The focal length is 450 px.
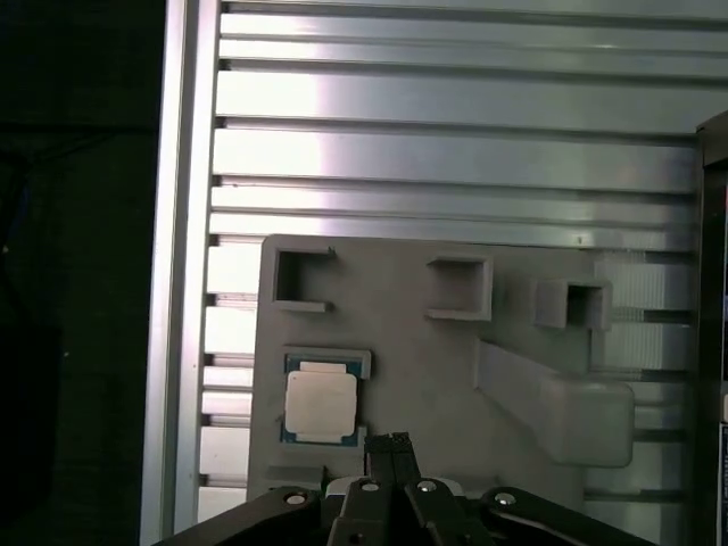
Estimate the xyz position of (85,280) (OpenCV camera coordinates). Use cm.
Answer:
(-70.2, 0.7, 113.9)

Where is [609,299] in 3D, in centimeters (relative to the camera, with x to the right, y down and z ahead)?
(14.1, 1.2, 25.6)

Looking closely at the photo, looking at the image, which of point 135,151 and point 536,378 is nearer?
point 536,378

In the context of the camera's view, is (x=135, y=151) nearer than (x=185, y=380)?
No

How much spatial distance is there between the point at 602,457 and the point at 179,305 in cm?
25.8

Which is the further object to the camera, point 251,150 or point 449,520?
point 251,150

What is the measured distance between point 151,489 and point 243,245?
17.4 centimetres

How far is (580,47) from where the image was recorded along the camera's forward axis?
0.304m

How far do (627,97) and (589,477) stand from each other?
0.257 m

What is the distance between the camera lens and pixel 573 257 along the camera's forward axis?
0.972 ft

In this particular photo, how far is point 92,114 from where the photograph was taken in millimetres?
1146

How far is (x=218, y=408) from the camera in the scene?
0.986 feet

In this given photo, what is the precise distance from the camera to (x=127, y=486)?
1.120m

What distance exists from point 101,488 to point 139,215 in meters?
0.694

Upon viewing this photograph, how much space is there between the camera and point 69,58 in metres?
1.150

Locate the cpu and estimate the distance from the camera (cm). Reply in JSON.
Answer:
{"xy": [320, 403], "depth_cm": 27.8}

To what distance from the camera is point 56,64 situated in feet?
3.772

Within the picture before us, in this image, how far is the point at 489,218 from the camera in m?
0.303
